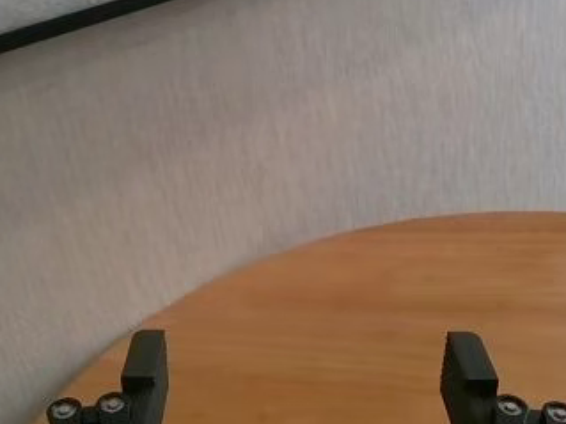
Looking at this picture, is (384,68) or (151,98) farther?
(384,68)

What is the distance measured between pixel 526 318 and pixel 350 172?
0.256 m

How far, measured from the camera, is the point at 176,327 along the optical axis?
54.6cm

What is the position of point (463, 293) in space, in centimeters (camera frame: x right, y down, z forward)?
(13.3, 6.0, 52.0)

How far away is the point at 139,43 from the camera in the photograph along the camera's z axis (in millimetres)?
502

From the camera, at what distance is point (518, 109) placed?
872mm

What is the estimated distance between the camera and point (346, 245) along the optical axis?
610 mm

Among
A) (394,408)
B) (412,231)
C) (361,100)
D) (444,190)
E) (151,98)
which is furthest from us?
(444,190)

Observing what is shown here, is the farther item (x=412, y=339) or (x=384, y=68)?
(x=384, y=68)

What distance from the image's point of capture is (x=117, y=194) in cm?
52.1

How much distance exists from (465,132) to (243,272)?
35.0 centimetres

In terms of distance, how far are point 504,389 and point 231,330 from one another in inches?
7.93

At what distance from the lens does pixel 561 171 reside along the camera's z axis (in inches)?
38.78

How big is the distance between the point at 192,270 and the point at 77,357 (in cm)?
11.6

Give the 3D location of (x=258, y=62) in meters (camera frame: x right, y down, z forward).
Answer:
(-0.021, -0.126, 0.581)

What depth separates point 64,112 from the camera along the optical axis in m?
0.477

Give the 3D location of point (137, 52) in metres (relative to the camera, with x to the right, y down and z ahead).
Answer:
(-0.107, -0.117, 0.503)

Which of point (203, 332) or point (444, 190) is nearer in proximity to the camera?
point (203, 332)

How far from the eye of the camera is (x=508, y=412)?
0.147 m

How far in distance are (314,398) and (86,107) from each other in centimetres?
25.3

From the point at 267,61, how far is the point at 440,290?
23.5cm

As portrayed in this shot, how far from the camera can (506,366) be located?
0.444m

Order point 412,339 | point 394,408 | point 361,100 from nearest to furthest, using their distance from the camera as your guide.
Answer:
point 394,408, point 412,339, point 361,100
